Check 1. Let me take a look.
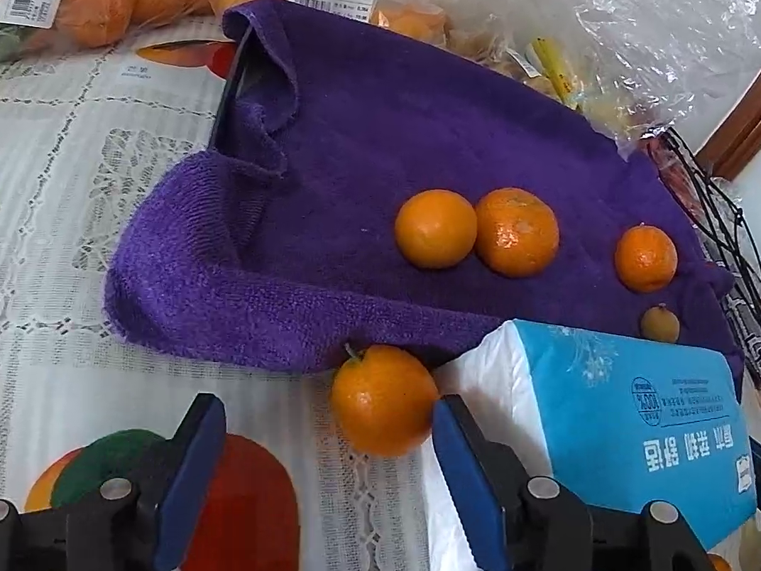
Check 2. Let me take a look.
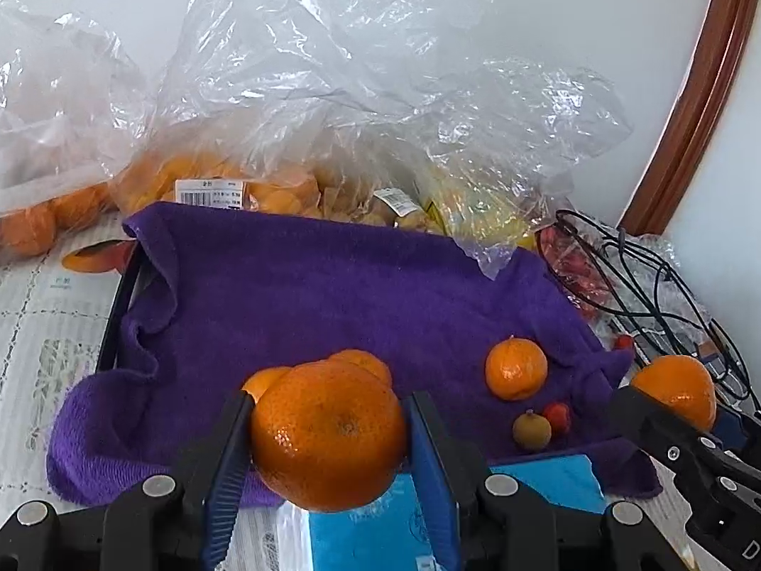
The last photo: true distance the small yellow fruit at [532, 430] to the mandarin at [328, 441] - 8 inches.
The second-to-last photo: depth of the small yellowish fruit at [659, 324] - 8 inches.
